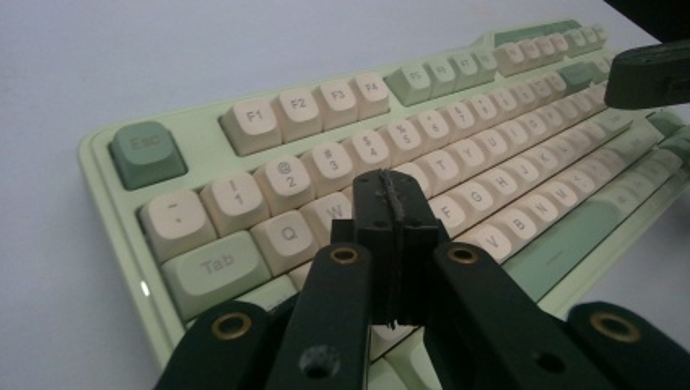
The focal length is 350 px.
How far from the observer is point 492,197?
0.15 meters

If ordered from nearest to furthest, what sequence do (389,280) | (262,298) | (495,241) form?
(389,280)
(262,298)
(495,241)

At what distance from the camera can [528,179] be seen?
0.17m

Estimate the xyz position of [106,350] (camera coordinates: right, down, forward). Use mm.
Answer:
(-76, 50, 112)

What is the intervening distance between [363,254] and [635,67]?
0.542 feet

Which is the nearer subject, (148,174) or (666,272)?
(148,174)

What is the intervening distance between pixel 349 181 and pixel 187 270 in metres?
0.07

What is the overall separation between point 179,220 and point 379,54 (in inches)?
7.50

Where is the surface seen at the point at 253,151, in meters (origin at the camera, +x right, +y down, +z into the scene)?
(-0.034, -0.016, 0.132)

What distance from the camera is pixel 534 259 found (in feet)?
0.47

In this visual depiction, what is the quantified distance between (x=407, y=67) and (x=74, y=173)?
0.15 meters

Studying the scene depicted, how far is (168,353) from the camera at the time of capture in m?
0.09

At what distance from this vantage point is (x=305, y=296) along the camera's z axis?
6.2 centimetres

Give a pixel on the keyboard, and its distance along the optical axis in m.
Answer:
[269, 114], 0.132 m

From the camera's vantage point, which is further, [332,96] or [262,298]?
[332,96]

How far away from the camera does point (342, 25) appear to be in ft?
0.83

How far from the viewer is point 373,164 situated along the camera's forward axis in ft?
0.46

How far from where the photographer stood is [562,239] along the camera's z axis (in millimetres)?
152
